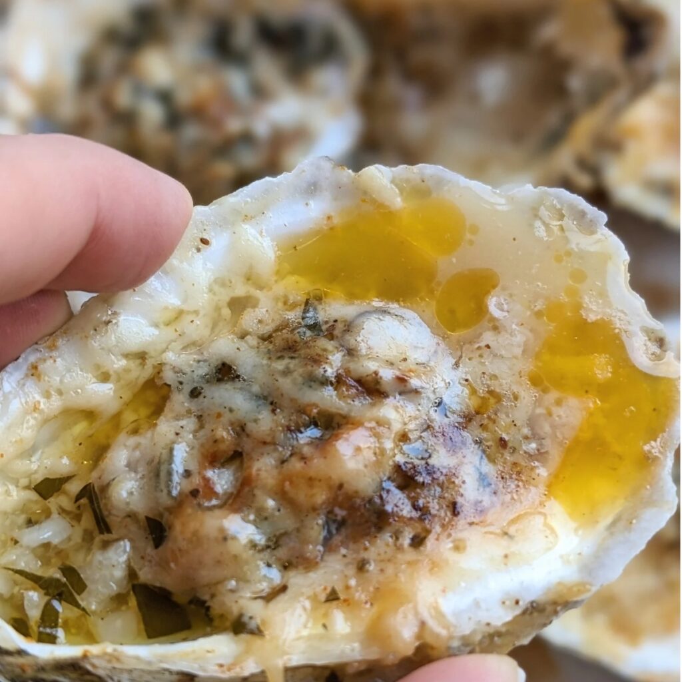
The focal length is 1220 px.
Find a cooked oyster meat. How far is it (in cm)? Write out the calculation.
Pixel: (297, 451)
Edges: (106, 515), (461, 396)
Size in pixels = √((461 − 106)² + (515 − 396)²) = 374 px
Physical size ≈ 4.3 cm
Depth = focal length × physical size ÷ size in pixels = 1220 × 4.3 ÷ 374 = 14.0 cm
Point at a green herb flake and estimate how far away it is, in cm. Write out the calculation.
Pixel: (51, 587)
Edges: (7, 568), (88, 614)
Size in pixels = √((88 − 7)² + (614 − 568)²) = 93 px
Physical size ≈ 1.1 cm
Depth = focal length × physical size ÷ size in pixels = 1220 × 1.1 ÷ 93 = 14.4 cm
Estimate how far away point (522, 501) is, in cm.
14.2
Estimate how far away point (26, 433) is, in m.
0.141
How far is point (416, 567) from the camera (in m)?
0.138
